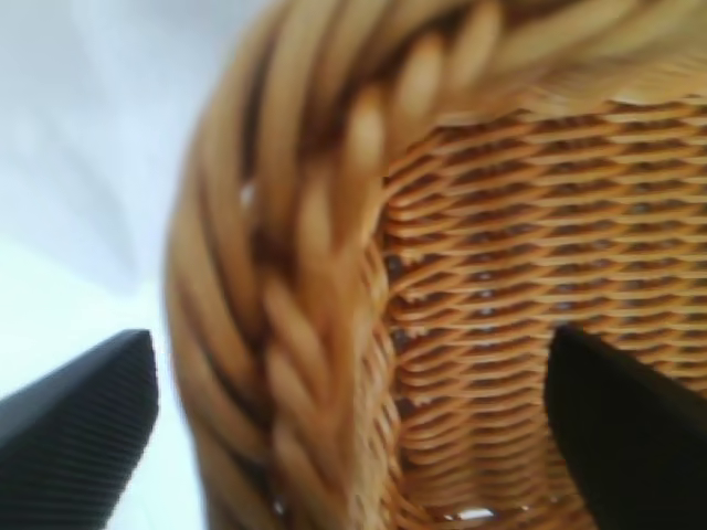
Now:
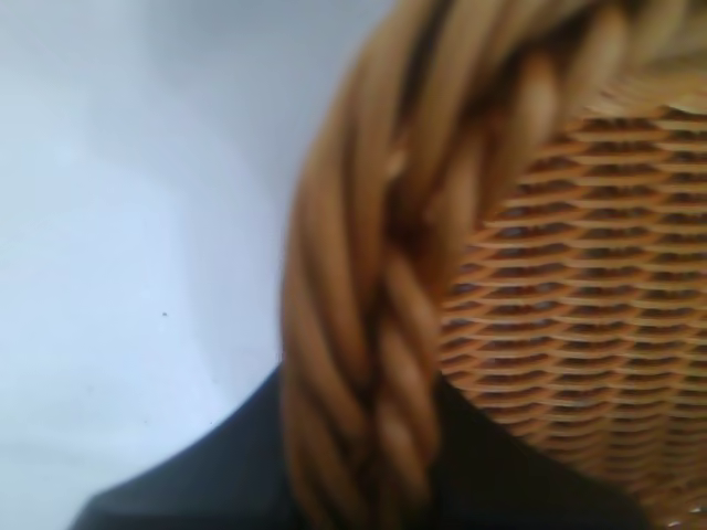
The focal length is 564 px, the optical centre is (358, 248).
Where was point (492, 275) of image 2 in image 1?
[464, 281]
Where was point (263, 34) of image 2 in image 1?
[220, 47]
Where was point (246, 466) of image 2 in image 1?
on the gripper
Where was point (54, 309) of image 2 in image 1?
[20, 329]
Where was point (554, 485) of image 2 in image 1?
on the gripper
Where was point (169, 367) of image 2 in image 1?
hidden
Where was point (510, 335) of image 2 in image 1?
[483, 337]
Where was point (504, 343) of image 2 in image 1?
[477, 346]
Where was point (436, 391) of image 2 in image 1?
on the gripper
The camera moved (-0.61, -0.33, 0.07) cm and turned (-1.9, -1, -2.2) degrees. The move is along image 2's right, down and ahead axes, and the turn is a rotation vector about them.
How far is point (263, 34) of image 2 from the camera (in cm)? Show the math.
Same point in image 1: (220, 47)
Lens distortion: small
With the camera's turn undone = (220, 47) rotated by (1.9, 1, 2.2) degrees = (237, 21)
Shift in x = 237 - 263 = -26 px
Pixels from centre = 237 - 358 = -121 px
Depth = (focal length * move right - pixels from centre * move ahead) / shift = (564 * (-0.61) - (-121) * 0.07) / (-26) = (-344.04 - (-8.47)) / (-26) = -335.57 / (-26) = 12.9 cm
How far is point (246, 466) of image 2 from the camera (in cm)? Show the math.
Same point in image 1: it moves with the camera, so can't triangulate
Depth by eye ~ 6.6 cm
